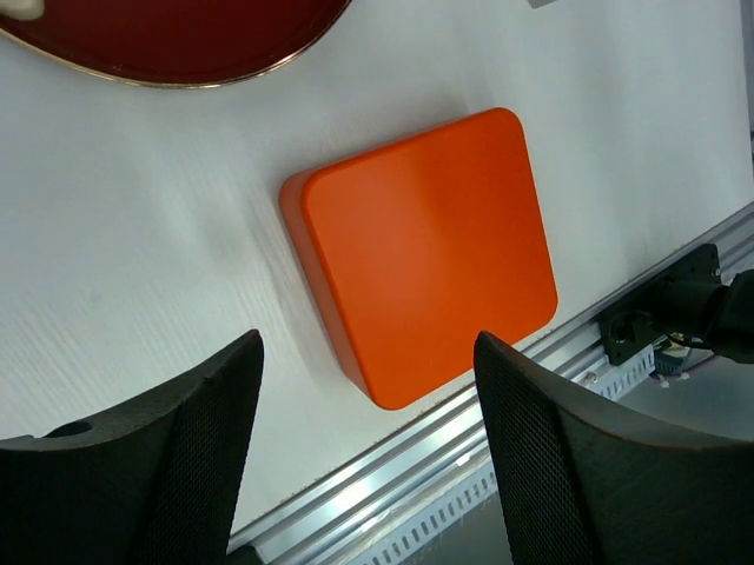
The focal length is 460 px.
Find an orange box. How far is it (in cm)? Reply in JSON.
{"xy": [417, 232], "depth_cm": 32.5}
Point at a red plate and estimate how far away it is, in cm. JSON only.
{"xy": [145, 41], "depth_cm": 29.3}
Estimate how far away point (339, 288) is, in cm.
30.9
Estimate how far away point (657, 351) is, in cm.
56.2
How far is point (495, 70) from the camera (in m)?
0.40
